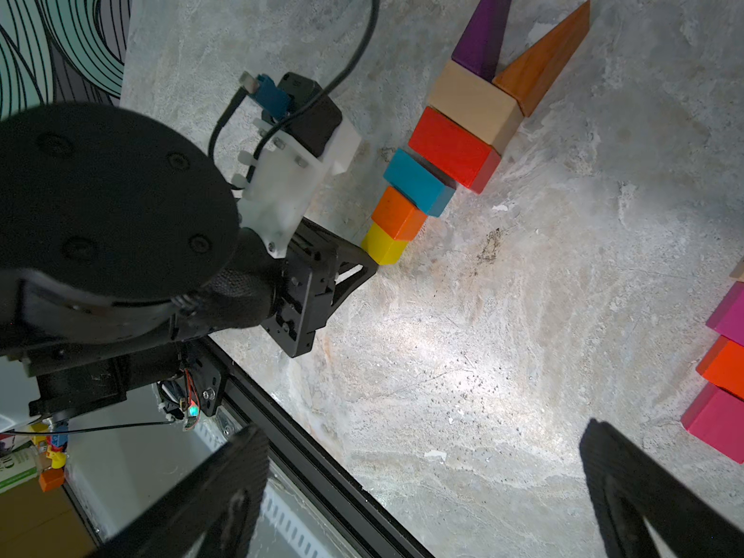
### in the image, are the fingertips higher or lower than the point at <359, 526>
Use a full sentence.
The fingertips are higher in the image.

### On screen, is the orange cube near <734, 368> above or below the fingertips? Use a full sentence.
In the photo, the orange cube near <734, 368> is above the fingertips.

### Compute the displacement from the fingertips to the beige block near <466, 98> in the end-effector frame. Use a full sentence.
Go 1.2 in to the right, 3.7 in up and 7.3 in forward.

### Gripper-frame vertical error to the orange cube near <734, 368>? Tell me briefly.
The gripper should go 1.3 in down.

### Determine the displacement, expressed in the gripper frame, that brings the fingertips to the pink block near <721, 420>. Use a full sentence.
It's 6.7 in to the right, 2.3 in down and 2.7 in forward.

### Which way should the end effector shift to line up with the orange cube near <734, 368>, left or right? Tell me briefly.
Right!

